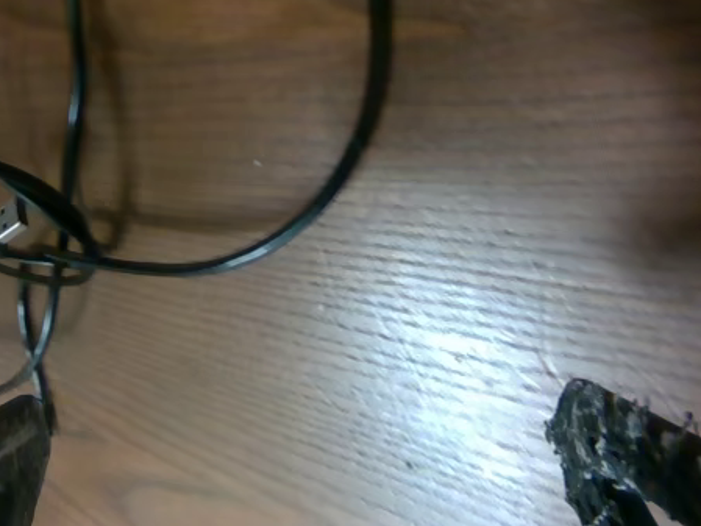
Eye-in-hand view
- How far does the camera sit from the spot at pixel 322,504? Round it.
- 19 cm
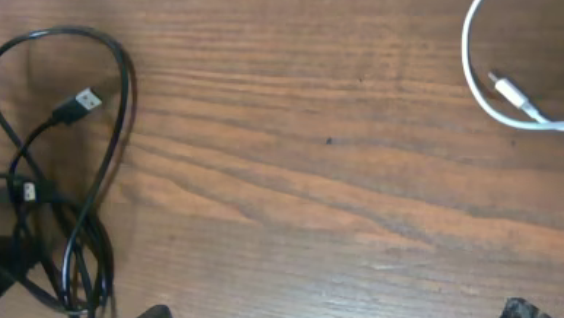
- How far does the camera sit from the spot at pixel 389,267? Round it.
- 24 cm
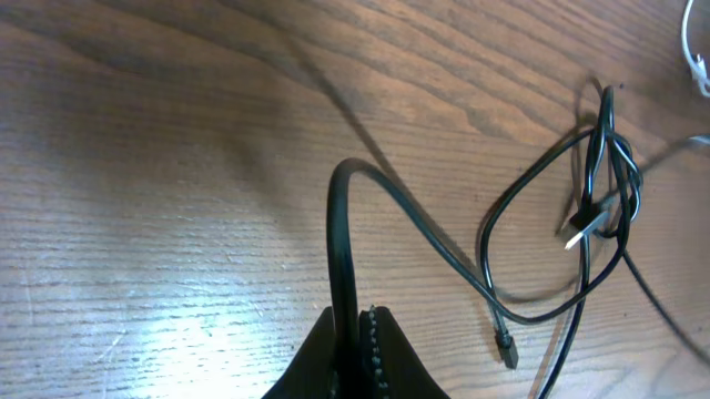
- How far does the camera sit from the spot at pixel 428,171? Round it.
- 19 cm
